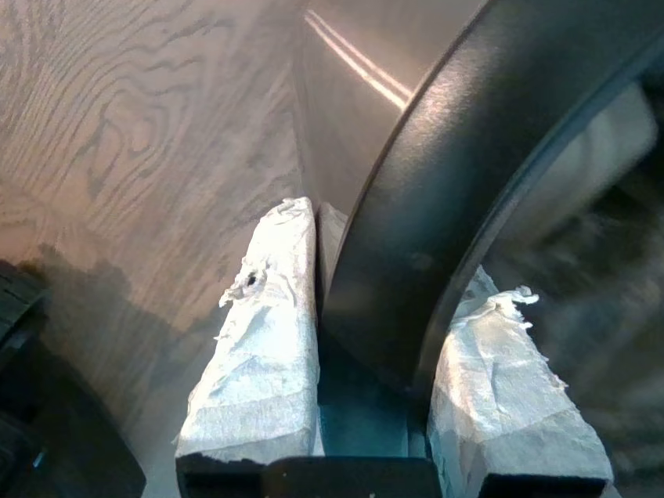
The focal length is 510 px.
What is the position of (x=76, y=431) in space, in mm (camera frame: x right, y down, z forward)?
(-239, 171, 466)

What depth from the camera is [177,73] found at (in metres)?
0.45

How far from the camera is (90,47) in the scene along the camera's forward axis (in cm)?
43.9

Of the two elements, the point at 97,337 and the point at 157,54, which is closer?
the point at 157,54

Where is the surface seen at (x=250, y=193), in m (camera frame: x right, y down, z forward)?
(-0.080, -0.055, 0.495)

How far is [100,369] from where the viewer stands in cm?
58.0

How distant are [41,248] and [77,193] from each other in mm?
78

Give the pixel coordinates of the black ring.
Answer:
(443, 160)

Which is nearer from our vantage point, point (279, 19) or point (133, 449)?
point (279, 19)

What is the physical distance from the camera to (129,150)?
1.562 feet

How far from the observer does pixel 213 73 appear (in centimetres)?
45.1

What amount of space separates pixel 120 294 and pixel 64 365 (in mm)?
109

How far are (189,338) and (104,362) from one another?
0.355ft

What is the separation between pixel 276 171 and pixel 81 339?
0.974 feet

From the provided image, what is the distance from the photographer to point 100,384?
0.59 m

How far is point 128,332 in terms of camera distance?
0.56 metres

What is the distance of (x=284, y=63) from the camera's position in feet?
1.48

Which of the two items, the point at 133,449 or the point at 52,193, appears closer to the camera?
the point at 52,193
